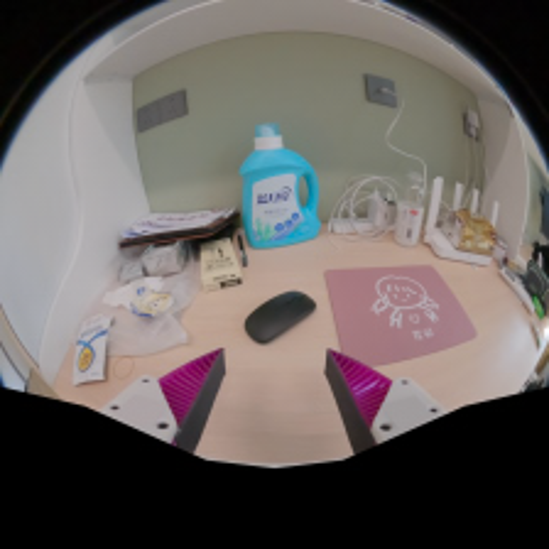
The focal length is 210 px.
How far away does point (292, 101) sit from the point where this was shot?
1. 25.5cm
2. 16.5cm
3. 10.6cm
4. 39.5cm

4

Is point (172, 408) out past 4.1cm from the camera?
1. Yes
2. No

1

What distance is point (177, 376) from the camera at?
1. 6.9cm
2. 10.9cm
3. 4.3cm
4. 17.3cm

2

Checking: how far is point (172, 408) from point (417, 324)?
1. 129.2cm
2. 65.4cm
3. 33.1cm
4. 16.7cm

3

